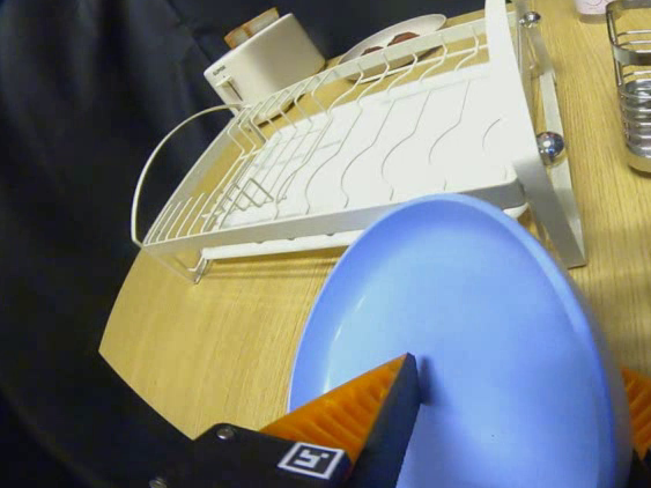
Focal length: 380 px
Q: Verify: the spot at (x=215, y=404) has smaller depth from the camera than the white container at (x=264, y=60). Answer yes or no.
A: yes
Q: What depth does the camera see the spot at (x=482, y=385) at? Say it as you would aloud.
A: one hundred sixteen millimetres
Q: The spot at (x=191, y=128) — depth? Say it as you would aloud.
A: one thousand twenty-three millimetres
